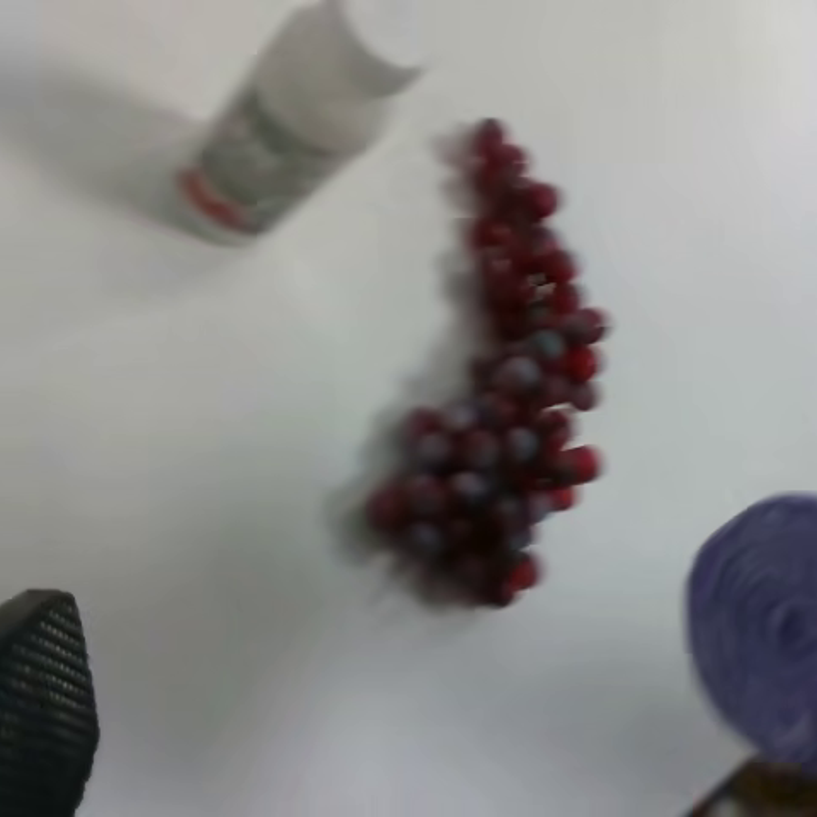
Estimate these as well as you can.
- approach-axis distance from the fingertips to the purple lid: 3.9 inches
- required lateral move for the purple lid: Right
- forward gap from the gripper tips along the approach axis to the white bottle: 11.4 inches
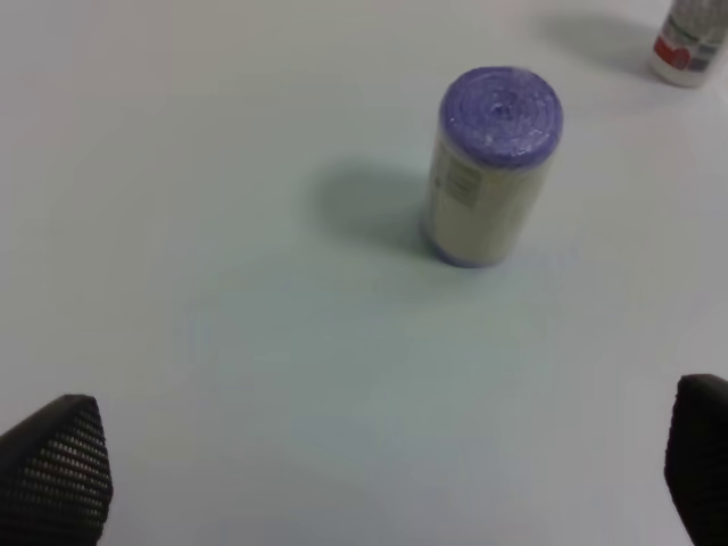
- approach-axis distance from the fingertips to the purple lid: 10.0 inches
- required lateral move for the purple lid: Right
